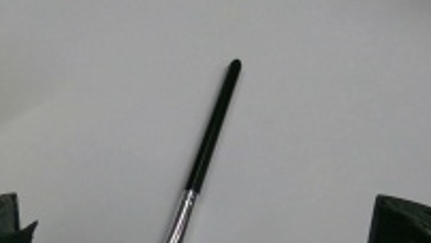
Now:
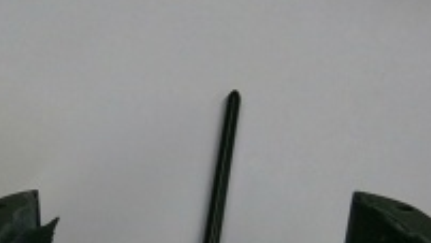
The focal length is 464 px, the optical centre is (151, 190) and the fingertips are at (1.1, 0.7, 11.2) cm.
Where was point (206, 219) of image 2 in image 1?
[194, 161]
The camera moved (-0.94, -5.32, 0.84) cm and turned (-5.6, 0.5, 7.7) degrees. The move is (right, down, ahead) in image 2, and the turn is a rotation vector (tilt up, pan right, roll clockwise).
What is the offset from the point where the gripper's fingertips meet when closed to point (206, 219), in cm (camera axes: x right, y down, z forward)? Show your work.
Match in image 1: (194, 161)
Lens distortion: small
Corrected for the turn = (194, 161) rotated by (5.6, -0.5, -7.7) degrees = (183, 110)
Parallax in y = 110 - 219 = -109 px
Pixels from centre = 110 - 190 = -80 px
Depth = (focal length * move down - pixels from centre * move ahead) / parallax = (464 * (-5.32) - (-80) * 0.84) / (-109) = (-2468.48 - (-67.2)) / (-109) = -2401.28 / (-109) = 22.0 cm
Right of the camera = (x - centre x) * depth / focal length = (206 - 151) * 22.0 / 464 = 2.6 cm
Down from the camera = (y - centre y) * depth / focal length = (219 - 190) * 22.0 / 464 = 1.4 cm
From the fingertips = (right, down, depth) - fingertips = (2.6, 1.4, 22.0) - (1.1, 0.7, 11.2) = (1.5, 0.7, 10.8) cm
Is that point where the fingertips would close? no
